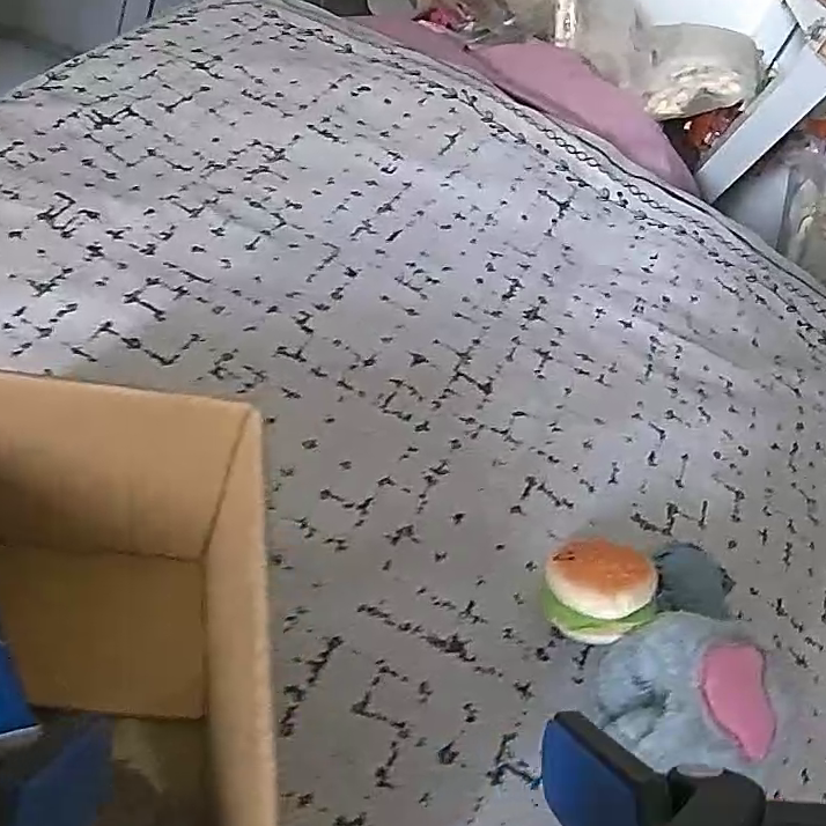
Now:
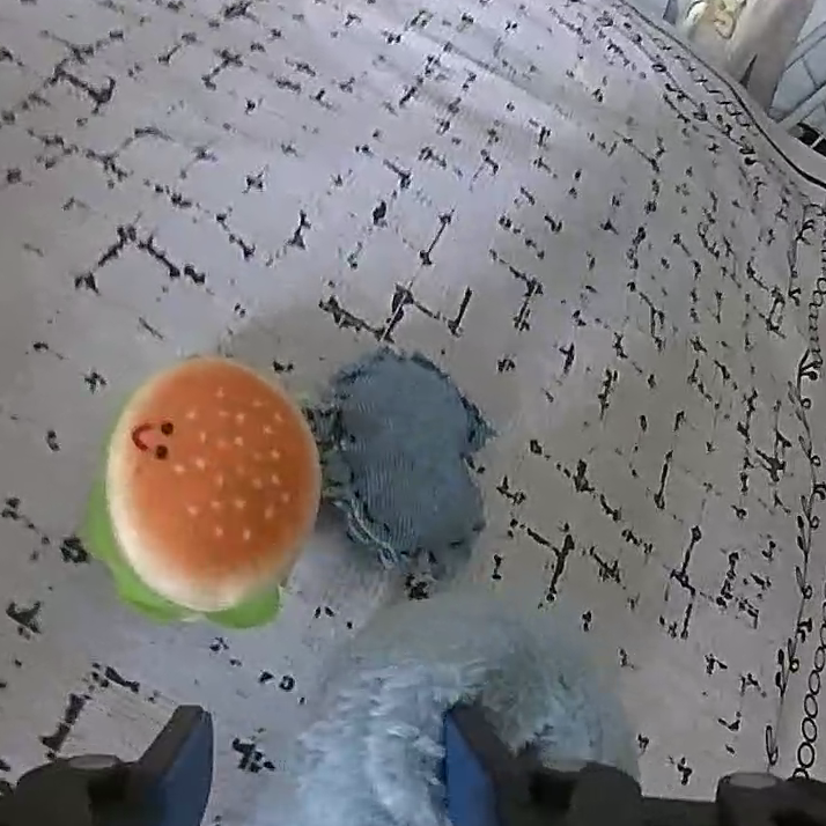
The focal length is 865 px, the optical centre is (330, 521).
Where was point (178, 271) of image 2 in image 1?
[560, 502]
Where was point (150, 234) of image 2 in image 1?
[542, 480]
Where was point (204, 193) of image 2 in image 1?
[563, 454]
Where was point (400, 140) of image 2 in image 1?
[653, 406]
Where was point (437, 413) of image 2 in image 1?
[706, 574]
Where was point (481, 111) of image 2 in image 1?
[691, 375]
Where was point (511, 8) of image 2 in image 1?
[691, 284]
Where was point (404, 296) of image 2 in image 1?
[672, 509]
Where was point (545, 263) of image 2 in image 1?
[742, 478]
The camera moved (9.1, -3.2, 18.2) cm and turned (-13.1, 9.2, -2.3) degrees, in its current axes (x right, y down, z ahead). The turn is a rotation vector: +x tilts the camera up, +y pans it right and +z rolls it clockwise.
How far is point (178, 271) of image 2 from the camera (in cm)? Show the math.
Match in image 1: (560, 502)
Lens distortion: too large to triangulate
Estimated depth ≈ 23.7 cm
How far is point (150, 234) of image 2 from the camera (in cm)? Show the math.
Match in image 1: (542, 480)
Lens distortion: too large to triangulate
Estimated depth ≈ 23.7 cm
